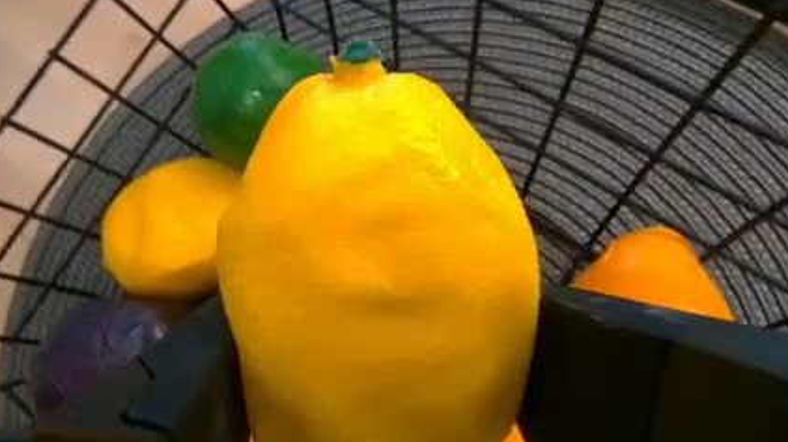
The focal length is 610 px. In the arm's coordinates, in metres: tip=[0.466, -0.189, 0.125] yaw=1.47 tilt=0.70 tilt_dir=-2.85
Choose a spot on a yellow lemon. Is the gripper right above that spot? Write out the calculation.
Yellow lemon: at (383, 291)
Spot straight below the gripper: (375, 301)
Error right in the picture ≈ 0.008 m
Error up in the picture ≈ -0.002 m
Picture right, in the arm's axes = (cos(yaw), sin(yaw)) = (cos(1.47), sin(1.47)) = (0.101, 0.995)
Picture up, in the arm's axes = (-sin(yaw), cos(yaw)) = (-0.995, 0.101)
Move = error right * picture right + error up * picture up = 0.008 * (0.101, 0.995) + (-0.002) * (-0.995, 0.101) = (0.003, 0.008) m
Goal = tip + move = (0.466, -0.189) + (0.003, 0.008) = (0.469, -0.181) m
Length of the move = sqrt(0.003^2 + 0.008^2) = 0.009 m
Lined up (within 0.02 m)? 0.009 < 0.02, so yes
